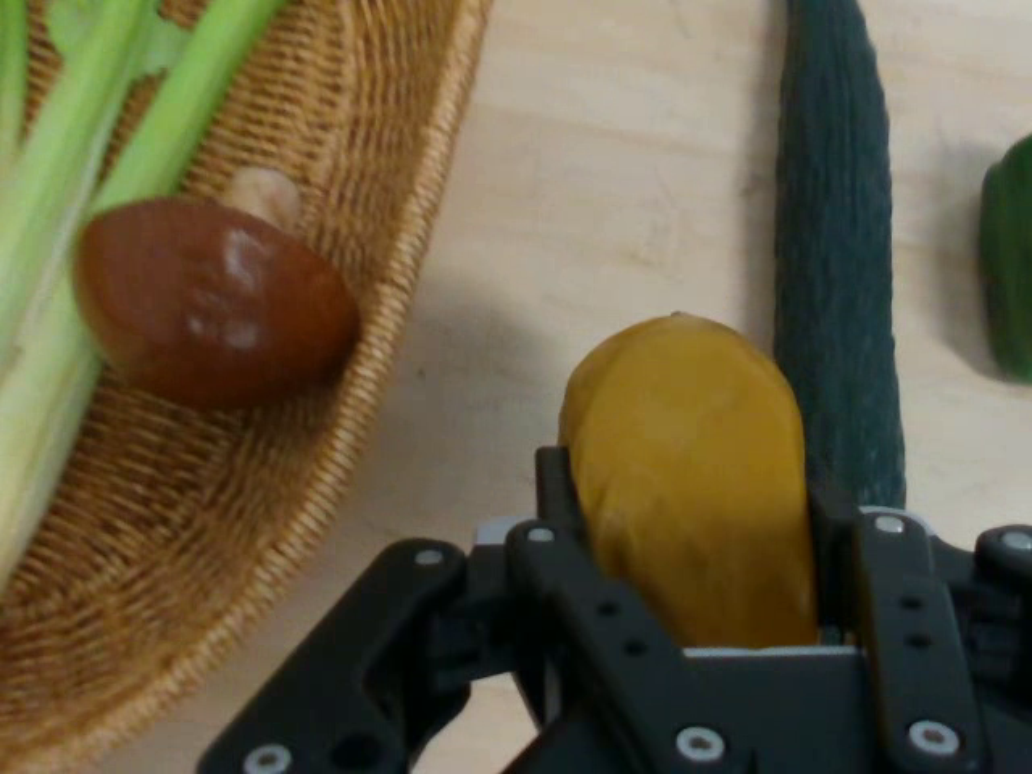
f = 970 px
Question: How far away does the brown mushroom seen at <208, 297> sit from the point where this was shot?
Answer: It's 24.6 centimetres away.

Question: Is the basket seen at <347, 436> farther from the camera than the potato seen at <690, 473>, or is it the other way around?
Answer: I think the basket.

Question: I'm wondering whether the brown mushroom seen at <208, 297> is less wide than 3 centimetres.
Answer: no

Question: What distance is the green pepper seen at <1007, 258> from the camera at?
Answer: About 31.2 centimetres from the camera.

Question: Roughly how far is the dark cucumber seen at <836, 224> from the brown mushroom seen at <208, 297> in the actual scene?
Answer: They're about 19.1 centimetres apart.

